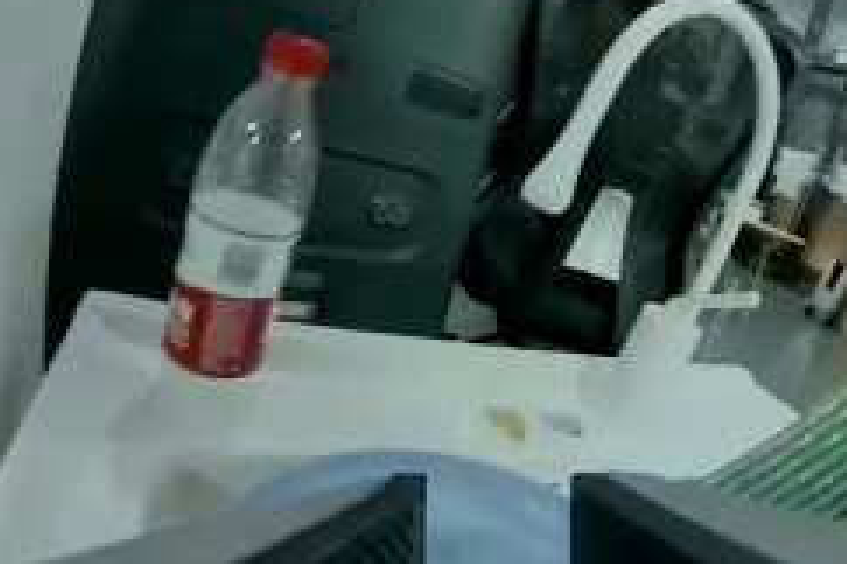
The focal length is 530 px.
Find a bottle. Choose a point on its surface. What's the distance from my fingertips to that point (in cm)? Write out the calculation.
Where the fingertips would meet: at (531, 464), depth: about 11.0 cm
Bottle: at (260, 166), depth: about 25.9 cm
Forward = object depth - fingertip depth = 25.9 - 11.0 = 14.9 cm
Right of the fingertips: about -12.9 cm
Down from the fingertips: about -8.2 cm
Straight-line distance = sqrt(forward^2 + right^2 + down^2) = sqrt(14.9^2 + (-12.9)^2 + (-8.2)^2) = 21.3 cm
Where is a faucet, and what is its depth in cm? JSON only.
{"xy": [663, 334], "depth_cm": 43.4}
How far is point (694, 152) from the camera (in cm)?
92.0
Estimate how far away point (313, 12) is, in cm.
52.0
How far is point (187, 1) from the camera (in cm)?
46.2
